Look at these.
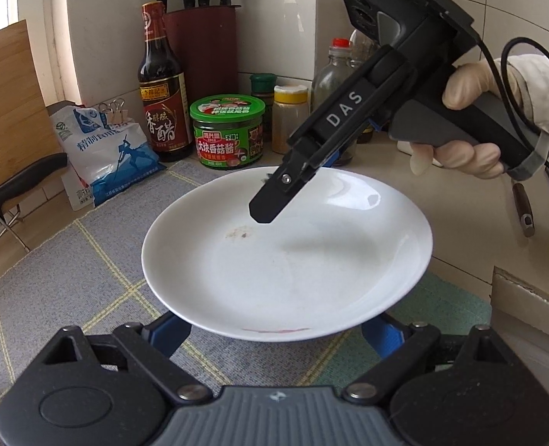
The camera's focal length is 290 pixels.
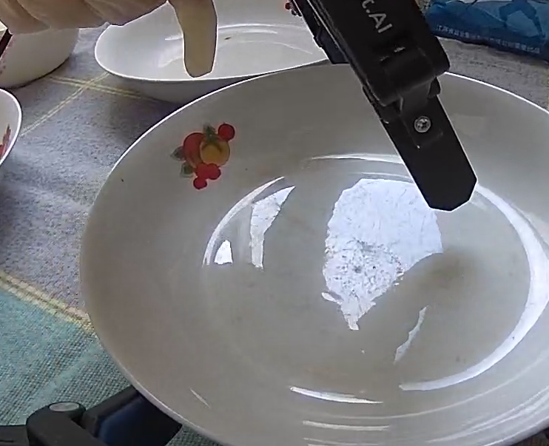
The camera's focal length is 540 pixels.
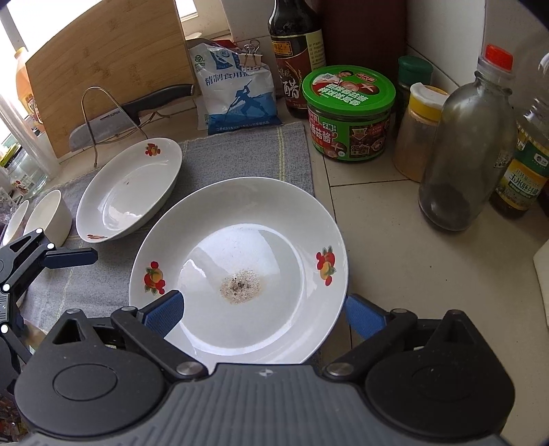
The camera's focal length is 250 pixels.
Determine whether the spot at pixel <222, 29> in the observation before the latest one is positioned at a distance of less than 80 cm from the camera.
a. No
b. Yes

b

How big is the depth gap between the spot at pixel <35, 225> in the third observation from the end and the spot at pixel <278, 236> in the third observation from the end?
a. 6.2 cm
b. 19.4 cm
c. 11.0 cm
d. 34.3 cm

c

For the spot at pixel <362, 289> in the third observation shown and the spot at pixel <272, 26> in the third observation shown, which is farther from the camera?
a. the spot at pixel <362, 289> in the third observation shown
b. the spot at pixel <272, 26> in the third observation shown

b

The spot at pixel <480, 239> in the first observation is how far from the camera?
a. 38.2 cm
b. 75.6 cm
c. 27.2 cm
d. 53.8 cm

c

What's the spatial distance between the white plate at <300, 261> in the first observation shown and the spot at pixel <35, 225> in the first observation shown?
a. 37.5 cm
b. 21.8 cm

a

